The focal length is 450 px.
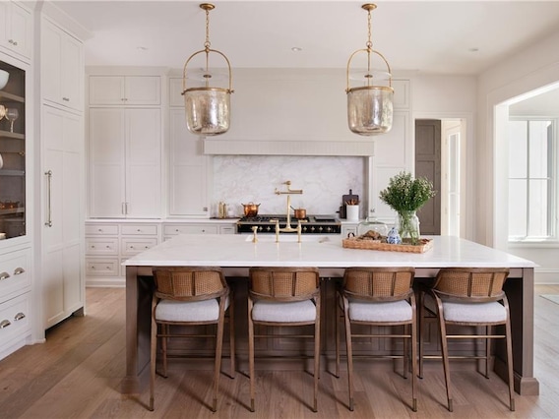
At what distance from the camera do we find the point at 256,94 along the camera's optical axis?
5939 millimetres

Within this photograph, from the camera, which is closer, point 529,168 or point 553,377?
point 553,377

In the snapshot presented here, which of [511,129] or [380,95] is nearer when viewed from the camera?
[380,95]

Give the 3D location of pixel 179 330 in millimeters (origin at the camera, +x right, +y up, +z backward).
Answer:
(-704, -856, -3160)

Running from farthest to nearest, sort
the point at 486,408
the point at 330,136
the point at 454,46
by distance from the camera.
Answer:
the point at 330,136
the point at 454,46
the point at 486,408

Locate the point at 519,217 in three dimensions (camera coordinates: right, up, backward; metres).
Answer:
(3.30, -0.12, -6.31)

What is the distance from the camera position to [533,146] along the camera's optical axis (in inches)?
247

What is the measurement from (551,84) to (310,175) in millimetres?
3011

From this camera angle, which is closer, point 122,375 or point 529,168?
point 122,375

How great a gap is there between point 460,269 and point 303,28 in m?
2.86

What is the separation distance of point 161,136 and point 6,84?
8.26 feet

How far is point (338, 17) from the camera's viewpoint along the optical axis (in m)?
4.12

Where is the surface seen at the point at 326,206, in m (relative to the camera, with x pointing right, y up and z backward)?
(0.66, 0.05, -6.42)

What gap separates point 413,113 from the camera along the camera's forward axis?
6.13 m

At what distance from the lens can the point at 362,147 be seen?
591 cm

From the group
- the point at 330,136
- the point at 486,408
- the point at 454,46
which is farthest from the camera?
the point at 330,136

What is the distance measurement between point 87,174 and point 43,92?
2.23 meters

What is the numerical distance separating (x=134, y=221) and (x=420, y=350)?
12.9ft

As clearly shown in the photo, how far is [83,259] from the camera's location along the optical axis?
4.49m

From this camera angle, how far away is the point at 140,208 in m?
5.87

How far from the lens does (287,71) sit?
591 cm

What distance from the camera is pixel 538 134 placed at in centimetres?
626

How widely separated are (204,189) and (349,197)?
1.99 m
